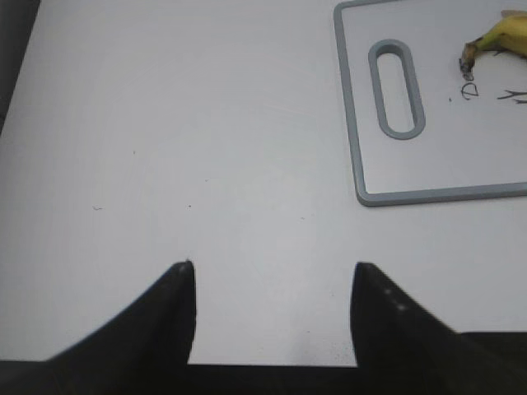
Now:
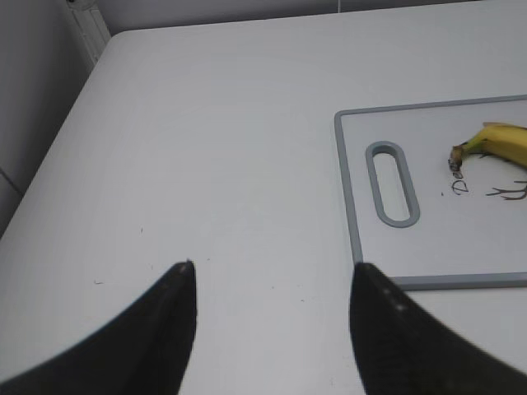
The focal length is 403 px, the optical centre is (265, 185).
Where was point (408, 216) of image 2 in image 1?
[412, 127]
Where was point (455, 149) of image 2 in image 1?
[468, 47]
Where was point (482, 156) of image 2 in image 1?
[496, 53]
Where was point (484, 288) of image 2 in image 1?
[486, 199]
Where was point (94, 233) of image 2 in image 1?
[84, 156]
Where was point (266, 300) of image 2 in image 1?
[266, 220]
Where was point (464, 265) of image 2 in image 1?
[467, 176]
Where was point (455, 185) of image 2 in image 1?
[465, 89]
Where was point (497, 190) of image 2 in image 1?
[510, 92]
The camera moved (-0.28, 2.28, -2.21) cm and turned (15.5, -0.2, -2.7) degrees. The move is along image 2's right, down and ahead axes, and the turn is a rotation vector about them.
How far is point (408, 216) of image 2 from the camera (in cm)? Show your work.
Match in image 1: (412, 127)
Lens distortion: small
With the camera's turn undone = (412, 127) rotated by (-15.5, 0.2, 2.7) degrees = (414, 244)
Disparity in y = 244 − 216 = 28 px
Pixels from centre = 244 − 185 = 59 px
Depth = (focal length × move down − pixels from centre × move ahead) / disparity = (403 × 2.28 − 59 × (-2.21)) / 28 = (918.84 − (-130.39)) / 28 = 1049.23 / 28 = 37.5 cm
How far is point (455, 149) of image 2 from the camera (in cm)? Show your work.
Match in image 1: (468, 47)
Lens distortion: small
With the camera's turn undone = (468, 47) rotated by (-15.5, 0.2, 2.7) degrees = (463, 170)
Disparity in y = 170 − 149 = 21 px
Pixels from centre = 170 − 185 = -15 px
Depth = (focal length × move down − pixels from centre × move ahead) / disparity = (403 × 2.28 − (-15) × (-2.21)) / 21 = (918.84 − 33.15) / 21 = 885.69 / 21 = 42.2 cm
